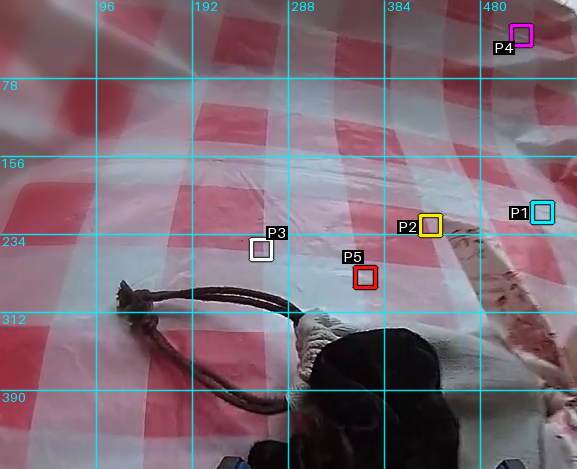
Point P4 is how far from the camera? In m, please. around 0.438 metres
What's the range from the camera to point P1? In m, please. around 0.349 metres
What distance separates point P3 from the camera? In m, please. around 0.260 metres
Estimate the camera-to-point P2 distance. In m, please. around 0.302 metres
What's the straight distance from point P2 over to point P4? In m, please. around 0.315 metres
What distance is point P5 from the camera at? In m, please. around 0.257 metres
